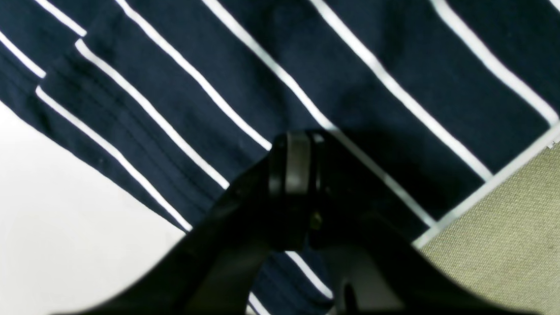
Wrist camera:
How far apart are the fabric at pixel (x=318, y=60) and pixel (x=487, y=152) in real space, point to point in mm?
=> 78
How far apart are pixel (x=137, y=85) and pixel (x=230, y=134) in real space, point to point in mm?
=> 48
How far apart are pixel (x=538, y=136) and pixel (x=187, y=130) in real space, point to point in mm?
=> 149
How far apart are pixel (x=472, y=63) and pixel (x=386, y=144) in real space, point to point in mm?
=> 43
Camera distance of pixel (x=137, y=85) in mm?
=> 132
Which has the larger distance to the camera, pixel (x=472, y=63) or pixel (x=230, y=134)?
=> pixel (x=230, y=134)
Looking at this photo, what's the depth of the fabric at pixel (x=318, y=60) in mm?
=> 115
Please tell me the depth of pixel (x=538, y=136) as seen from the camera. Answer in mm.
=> 103
